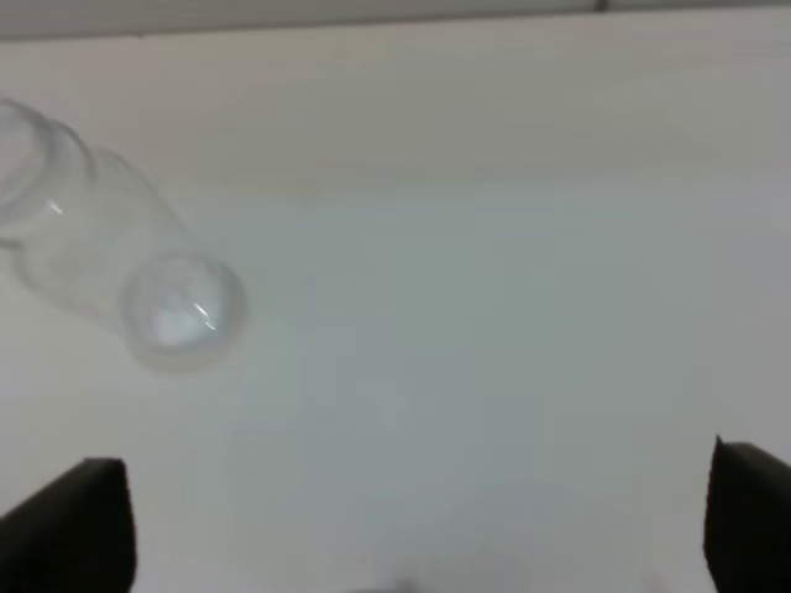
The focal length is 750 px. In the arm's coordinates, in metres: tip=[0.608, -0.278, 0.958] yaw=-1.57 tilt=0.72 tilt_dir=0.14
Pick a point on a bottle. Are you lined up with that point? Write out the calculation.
Bottle: pixel (118, 253)
Where the gripper would land if lowered vertically: (449, 522)
Gap right in the picture ~ -0.181 m
Gap up in the picture ~ 0.146 m
Picture right, in the arm's axes = (cos(yaw), sin(yaw)) = (cos(-1.57), sin(-1.57)) = (0.001, -1.000)
Picture up, in the arm's axes = (-sin(yaw), cos(yaw)) = (1.000, 0.001)
Move = gap right * picture right + gap up * picture up = -0.181 * (0.001, -1.000) + 0.146 * (1.000, 0.001) = (0.146, 0.181) m
Target = tip + move = (0.608, -0.278) + (0.146, 0.181) = (0.754, -0.097) m
Distance to move = sqrt(0.146**2 + 0.181**2) = 0.233 m
Lined up (within 0.02 m)? 0.233 >= 0.02, so no
